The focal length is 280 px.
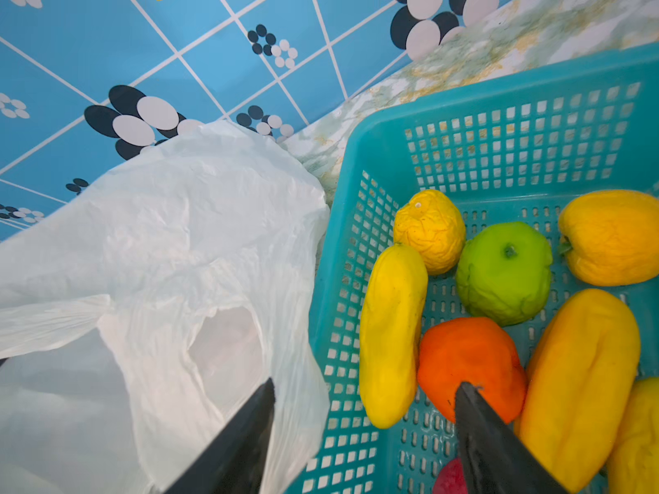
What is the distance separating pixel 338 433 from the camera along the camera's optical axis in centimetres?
20.1

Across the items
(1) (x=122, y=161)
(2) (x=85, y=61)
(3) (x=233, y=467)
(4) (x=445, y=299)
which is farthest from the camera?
(1) (x=122, y=161)

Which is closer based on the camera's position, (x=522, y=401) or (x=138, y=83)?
(x=522, y=401)

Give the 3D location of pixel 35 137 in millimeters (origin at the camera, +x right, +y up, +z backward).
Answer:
(-462, 164, -497)

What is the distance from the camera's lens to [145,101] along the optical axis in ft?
1.517

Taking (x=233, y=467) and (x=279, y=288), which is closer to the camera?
(x=233, y=467)

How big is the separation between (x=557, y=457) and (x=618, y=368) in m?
0.060

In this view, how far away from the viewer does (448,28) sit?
399mm

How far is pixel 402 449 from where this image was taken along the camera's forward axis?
227 millimetres

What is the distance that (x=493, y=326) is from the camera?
17.8cm

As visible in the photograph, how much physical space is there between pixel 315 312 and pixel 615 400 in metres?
0.185

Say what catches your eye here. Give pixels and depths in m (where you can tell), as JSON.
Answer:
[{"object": "fruit", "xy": [502, 274], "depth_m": 0.177}, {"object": "plastic bag", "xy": [185, 239]}, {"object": "teal basket", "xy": [545, 72], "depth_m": 0.179}]

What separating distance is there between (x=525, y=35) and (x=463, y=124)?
0.759ft

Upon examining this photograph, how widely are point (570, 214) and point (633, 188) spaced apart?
3.31 inches

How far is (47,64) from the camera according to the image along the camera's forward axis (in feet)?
1.364

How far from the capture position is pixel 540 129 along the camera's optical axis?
0.202 m

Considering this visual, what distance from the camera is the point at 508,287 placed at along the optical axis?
0.569 ft

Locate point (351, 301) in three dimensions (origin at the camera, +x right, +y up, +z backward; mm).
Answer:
(20, -40, -219)
